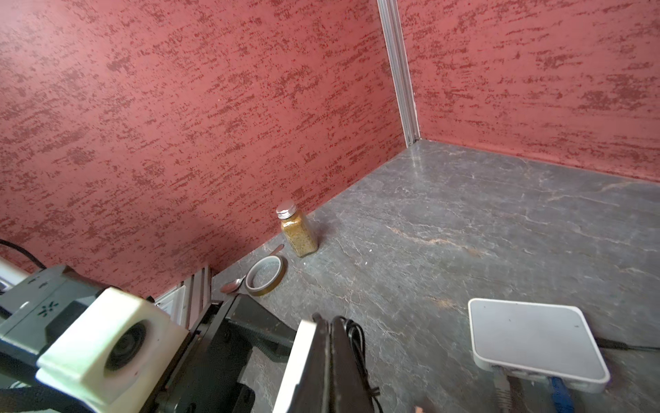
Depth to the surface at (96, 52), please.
16.6 inches
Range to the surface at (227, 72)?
20.2 inches
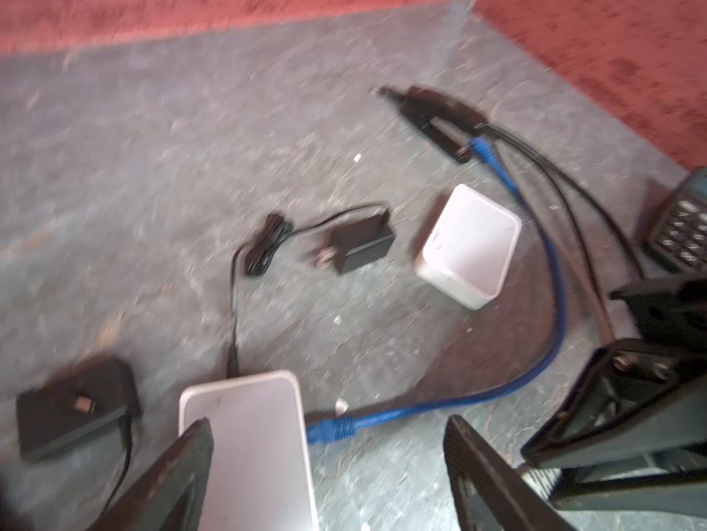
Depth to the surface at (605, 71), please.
21.6 inches
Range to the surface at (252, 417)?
6.8 inches
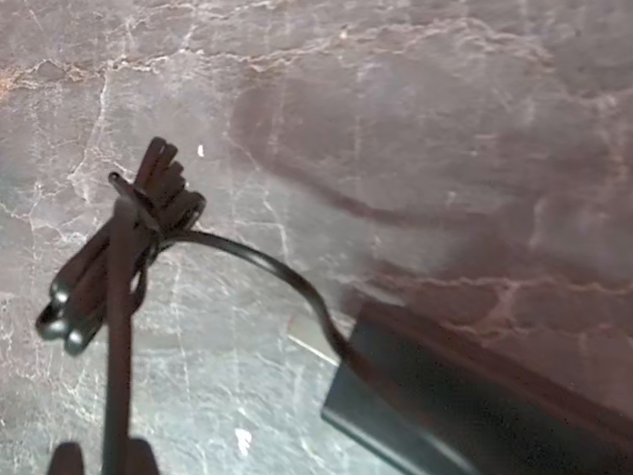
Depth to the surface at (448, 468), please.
6.2 inches
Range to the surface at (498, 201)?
6.7 inches
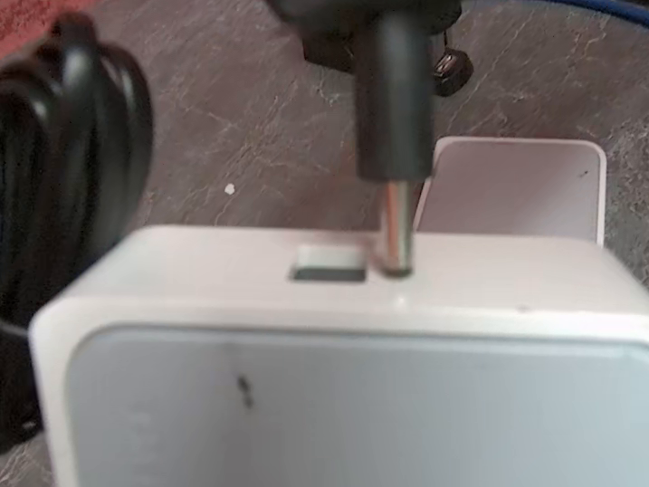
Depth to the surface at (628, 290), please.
2.4 inches
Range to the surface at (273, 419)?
2.4 inches
